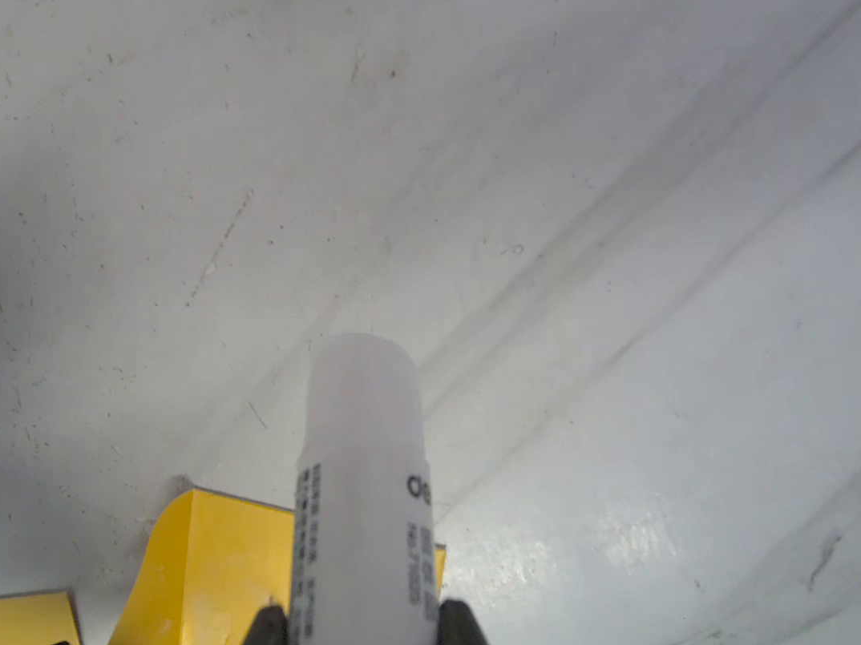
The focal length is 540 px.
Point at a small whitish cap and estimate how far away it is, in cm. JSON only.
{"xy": [364, 383], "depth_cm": 10.2}
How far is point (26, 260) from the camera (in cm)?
24.9
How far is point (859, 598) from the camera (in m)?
0.18
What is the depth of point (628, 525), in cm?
19.9
